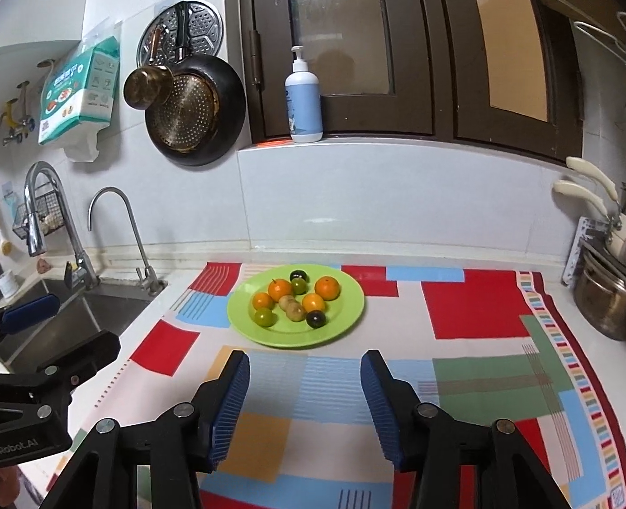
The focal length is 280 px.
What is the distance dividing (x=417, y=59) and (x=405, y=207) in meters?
0.300

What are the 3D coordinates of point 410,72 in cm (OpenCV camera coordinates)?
(18.3, -34.8, 42.3)

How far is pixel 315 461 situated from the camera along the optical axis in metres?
0.216

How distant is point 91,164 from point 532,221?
1.038 meters

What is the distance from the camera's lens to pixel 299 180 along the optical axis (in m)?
0.492

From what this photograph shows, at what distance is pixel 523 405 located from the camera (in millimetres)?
230

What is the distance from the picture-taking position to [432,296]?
0.447m

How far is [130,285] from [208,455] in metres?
0.675

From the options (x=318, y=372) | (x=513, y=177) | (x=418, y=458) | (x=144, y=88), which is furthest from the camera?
(x=513, y=177)

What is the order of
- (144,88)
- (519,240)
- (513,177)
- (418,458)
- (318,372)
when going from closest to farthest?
(418,458) → (318,372) → (144,88) → (513,177) → (519,240)

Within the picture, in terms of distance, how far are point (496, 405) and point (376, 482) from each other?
0.172 meters

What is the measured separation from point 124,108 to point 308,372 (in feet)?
2.151

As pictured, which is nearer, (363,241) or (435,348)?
(435,348)

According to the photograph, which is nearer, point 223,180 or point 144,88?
point 144,88

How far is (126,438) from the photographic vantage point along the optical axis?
0.180 ft

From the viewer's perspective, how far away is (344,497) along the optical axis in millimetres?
178

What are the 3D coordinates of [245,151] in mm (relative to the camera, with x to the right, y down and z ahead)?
(-123, -192, 481)

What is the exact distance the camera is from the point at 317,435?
9.56 inches

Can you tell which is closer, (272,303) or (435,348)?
(435,348)

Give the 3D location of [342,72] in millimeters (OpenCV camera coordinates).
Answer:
(59, -362, 467)

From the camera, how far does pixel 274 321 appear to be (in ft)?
1.348

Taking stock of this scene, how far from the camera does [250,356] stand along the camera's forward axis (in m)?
0.352

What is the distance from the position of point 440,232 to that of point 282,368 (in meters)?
0.371
